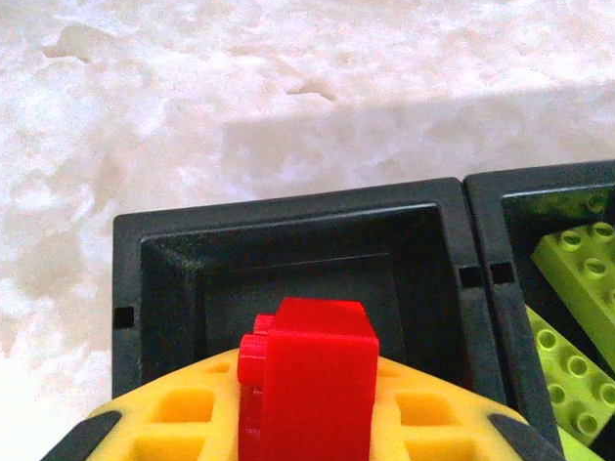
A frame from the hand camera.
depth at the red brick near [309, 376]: 0.063 m
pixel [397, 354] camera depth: 0.189 m
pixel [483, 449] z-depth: 0.057 m
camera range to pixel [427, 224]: 0.141 m
